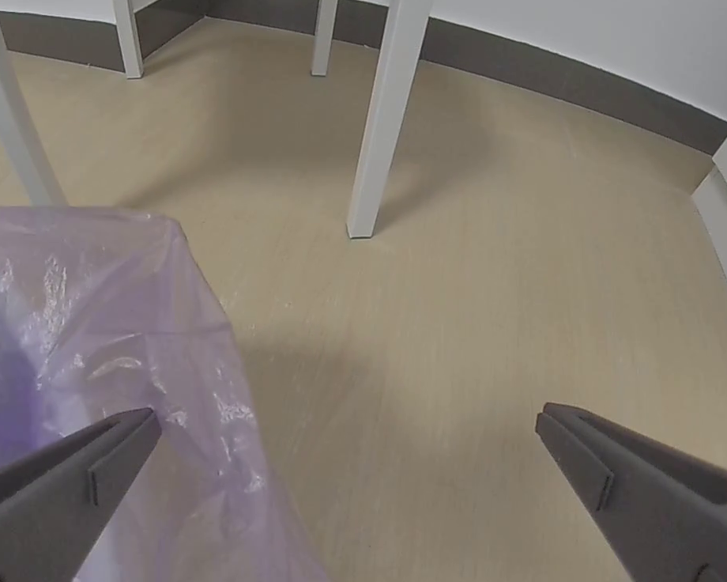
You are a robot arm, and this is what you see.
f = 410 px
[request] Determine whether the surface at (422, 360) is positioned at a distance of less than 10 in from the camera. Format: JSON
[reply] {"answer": false}
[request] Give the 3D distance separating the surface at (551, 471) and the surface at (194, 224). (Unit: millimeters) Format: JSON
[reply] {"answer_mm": 446}
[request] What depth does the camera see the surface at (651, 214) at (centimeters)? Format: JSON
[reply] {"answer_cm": 58.8}
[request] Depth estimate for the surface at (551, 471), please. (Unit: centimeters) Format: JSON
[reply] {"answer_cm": 35.4}
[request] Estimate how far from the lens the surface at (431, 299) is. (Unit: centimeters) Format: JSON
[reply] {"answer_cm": 43.8}
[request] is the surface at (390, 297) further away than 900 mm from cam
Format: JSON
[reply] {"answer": false}
